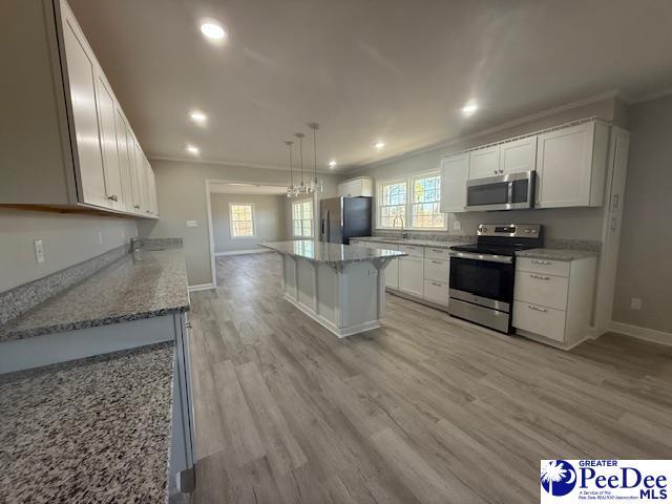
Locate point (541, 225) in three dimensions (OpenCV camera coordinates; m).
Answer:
(2.37, -0.31, 3.17)

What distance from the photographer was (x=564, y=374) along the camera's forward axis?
2238 millimetres

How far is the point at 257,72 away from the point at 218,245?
28.1 ft

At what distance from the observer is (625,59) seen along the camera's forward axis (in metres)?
2.11

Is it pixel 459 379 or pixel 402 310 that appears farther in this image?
pixel 402 310

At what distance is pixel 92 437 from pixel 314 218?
19.0 feet

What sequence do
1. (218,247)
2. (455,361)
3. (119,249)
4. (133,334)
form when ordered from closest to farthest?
1. (133,334)
2. (455,361)
3. (119,249)
4. (218,247)

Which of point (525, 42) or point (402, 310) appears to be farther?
point (402, 310)

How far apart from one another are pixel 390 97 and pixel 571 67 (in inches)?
57.1

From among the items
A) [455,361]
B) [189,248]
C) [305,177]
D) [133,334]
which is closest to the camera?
[133,334]

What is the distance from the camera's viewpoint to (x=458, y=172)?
12.2 feet

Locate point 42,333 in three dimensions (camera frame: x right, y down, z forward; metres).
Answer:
(-1.08, 0.30, 1.01)

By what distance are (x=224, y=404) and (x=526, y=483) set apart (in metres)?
1.83

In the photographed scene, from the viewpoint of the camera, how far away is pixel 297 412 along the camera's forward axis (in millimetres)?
1854

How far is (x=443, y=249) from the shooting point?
12.0ft

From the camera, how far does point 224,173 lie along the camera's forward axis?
17.3 ft

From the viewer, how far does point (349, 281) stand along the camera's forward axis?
2.96 meters

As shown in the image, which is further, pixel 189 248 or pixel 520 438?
pixel 189 248

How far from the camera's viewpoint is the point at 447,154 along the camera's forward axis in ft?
13.4

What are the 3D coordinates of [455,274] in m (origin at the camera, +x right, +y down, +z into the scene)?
(1.50, 0.28, 3.46)

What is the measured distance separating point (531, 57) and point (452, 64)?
0.57 metres

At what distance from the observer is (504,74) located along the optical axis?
2.29 m

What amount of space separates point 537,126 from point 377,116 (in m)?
1.85
